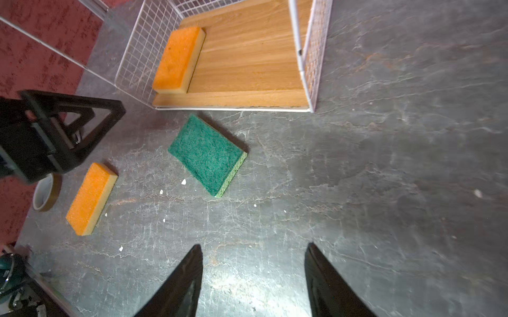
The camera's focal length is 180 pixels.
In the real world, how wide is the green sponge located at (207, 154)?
2.7 in or so.
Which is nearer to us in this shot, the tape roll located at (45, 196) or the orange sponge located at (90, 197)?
I'd say the orange sponge.
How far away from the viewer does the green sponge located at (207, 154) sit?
Around 9.9 in.
